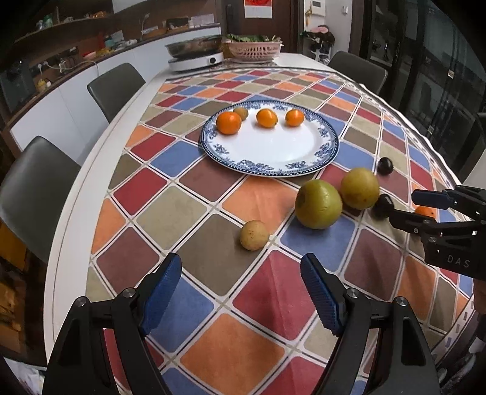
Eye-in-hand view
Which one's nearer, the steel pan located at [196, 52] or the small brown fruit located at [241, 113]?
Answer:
The small brown fruit is nearer the lens.
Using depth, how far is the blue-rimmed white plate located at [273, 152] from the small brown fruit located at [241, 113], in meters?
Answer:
approx 0.106 meters
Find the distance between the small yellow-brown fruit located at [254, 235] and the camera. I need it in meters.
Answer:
Maybe 0.163 meters.
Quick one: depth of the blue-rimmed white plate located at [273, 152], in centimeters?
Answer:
About 25.2 centimeters from the camera.
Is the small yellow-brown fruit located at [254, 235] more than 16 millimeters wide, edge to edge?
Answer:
yes
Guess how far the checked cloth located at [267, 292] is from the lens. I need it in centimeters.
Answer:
15.3 centimeters, roughly.
